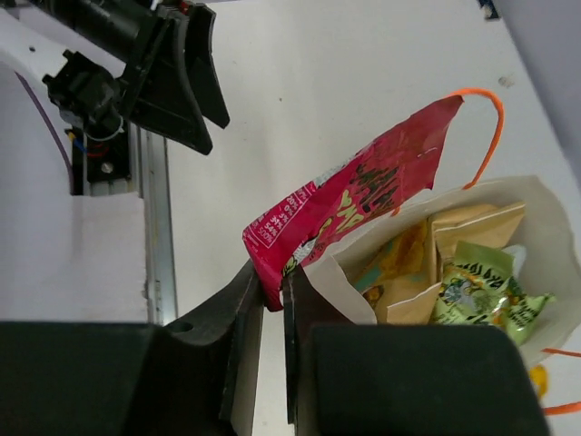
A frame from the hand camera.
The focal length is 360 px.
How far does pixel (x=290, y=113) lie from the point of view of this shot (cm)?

64.4cm

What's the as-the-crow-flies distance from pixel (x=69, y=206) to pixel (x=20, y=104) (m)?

0.231m

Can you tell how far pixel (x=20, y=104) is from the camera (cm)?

63.2cm

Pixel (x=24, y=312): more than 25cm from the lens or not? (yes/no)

yes

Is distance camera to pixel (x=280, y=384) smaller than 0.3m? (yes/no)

no

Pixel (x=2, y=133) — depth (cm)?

61.4cm

